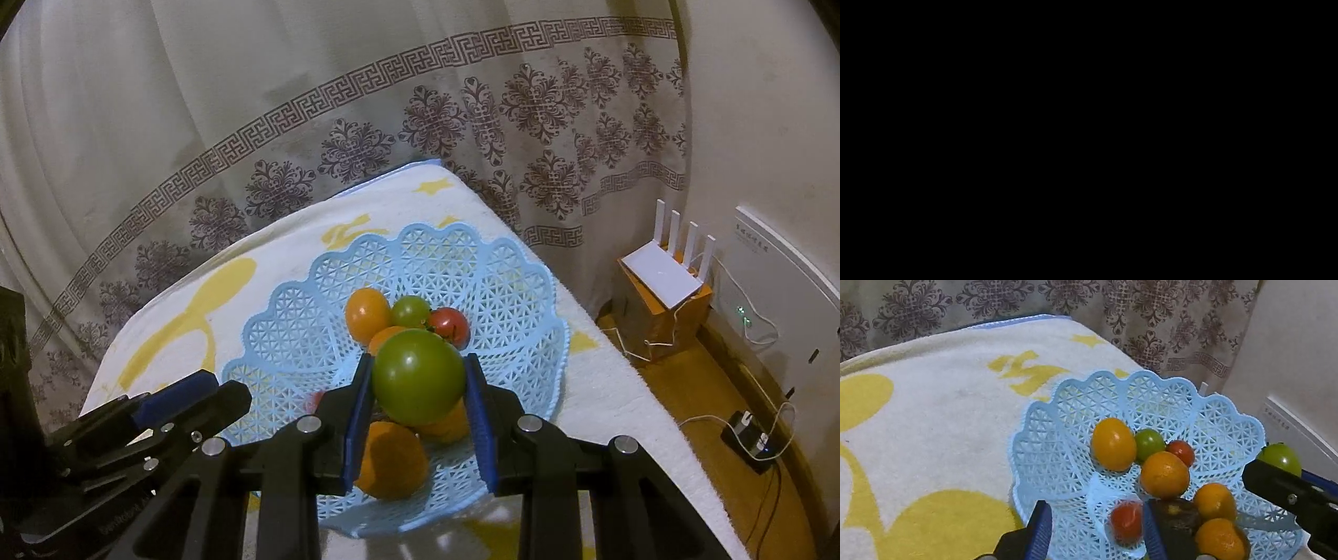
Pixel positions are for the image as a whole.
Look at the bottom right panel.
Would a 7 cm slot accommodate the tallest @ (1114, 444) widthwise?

yes

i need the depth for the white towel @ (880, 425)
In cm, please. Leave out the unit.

24.6

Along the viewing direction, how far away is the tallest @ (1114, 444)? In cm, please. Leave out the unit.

22.3

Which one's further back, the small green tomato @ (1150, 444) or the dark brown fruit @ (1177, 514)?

small green tomato

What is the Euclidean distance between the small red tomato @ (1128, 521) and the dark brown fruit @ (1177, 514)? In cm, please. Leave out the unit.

3.4

